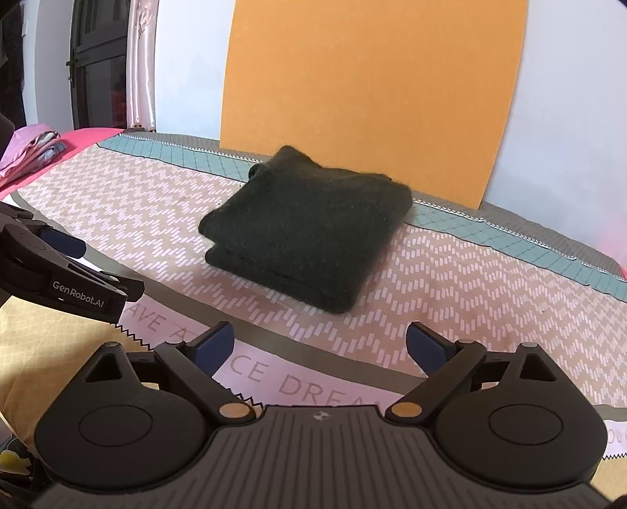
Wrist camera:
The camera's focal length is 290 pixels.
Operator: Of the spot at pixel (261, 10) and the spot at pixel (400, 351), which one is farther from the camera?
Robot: The spot at pixel (261, 10).
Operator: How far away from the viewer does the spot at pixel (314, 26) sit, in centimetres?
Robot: 42.7 cm.
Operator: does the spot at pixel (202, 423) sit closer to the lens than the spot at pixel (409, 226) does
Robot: Yes.
